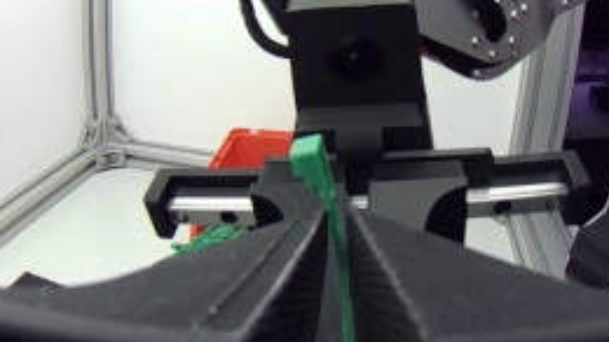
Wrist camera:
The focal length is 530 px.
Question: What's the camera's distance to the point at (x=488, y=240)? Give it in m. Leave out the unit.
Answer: 0.732

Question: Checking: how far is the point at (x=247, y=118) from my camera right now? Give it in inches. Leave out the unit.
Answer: 34.2

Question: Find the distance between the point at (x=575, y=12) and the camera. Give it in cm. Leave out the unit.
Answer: 66.1

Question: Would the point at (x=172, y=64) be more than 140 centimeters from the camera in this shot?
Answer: no

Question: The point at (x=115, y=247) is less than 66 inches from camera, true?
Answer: yes

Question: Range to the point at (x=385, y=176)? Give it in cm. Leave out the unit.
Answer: 17.7

